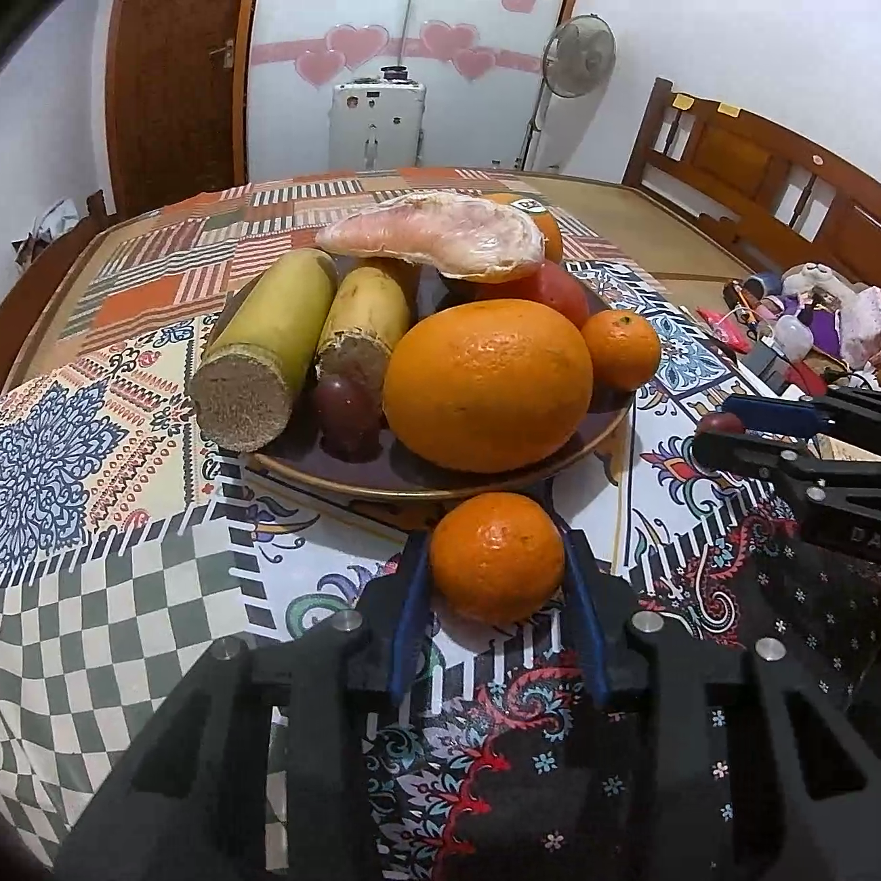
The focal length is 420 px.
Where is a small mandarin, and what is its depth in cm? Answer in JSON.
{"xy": [497, 556], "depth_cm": 9.8}
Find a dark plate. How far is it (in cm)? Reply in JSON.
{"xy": [432, 485], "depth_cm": 12.1}
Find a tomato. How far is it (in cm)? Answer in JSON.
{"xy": [554, 289], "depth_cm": 15.3}
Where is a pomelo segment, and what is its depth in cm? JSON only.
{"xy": [438, 234], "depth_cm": 14.3}
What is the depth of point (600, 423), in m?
0.148
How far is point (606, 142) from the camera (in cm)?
149.1
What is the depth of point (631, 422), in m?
0.191
